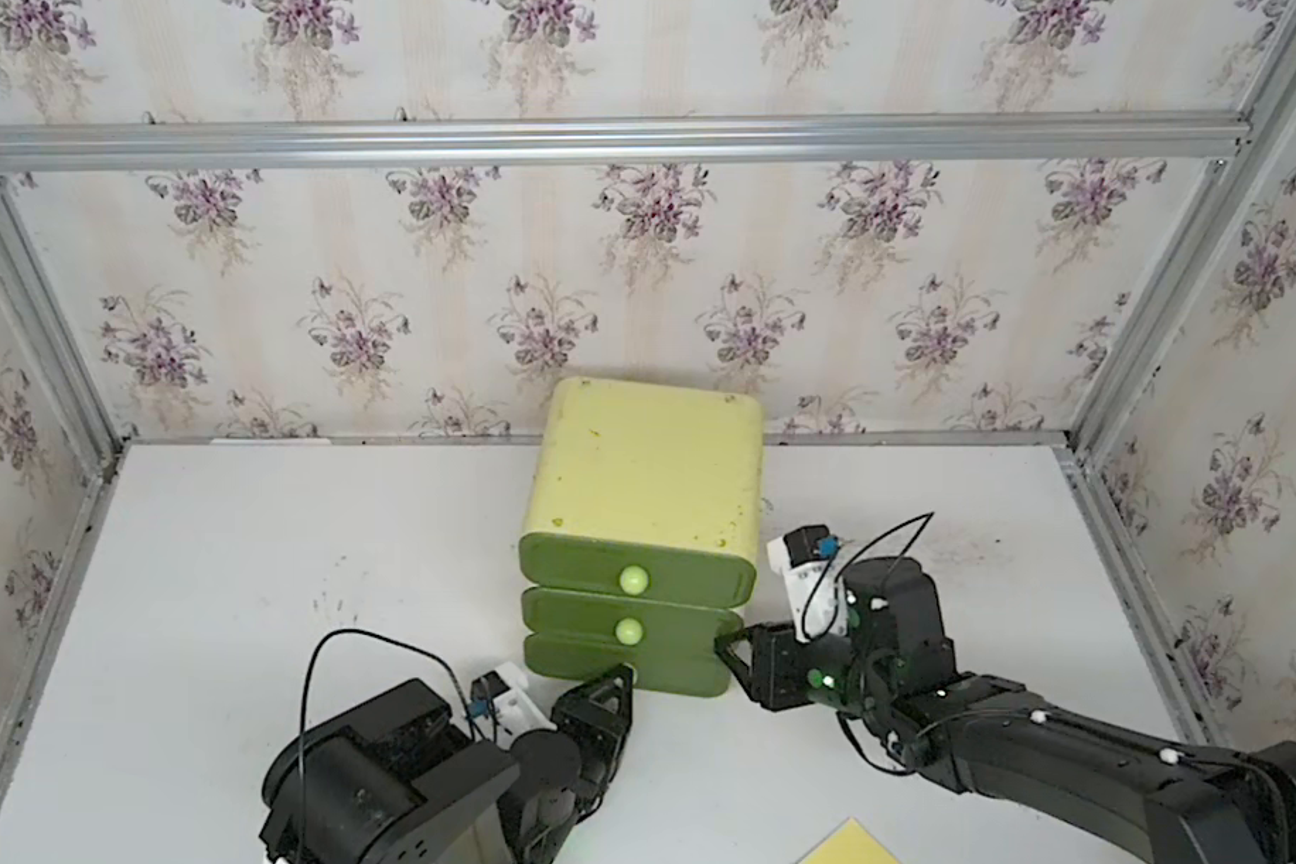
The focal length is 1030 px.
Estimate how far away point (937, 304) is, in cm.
114.9
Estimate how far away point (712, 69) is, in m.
0.95
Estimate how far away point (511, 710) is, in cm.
93.0
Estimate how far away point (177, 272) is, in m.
1.09
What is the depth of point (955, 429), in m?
1.28
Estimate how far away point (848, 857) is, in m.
0.91
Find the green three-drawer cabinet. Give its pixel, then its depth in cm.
(644, 501), 88.3 cm
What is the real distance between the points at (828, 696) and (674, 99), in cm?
56.9
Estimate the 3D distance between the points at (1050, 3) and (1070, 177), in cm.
18.7
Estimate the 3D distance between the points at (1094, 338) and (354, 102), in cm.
84.9
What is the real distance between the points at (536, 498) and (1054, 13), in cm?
62.7
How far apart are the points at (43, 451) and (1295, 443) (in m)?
1.27
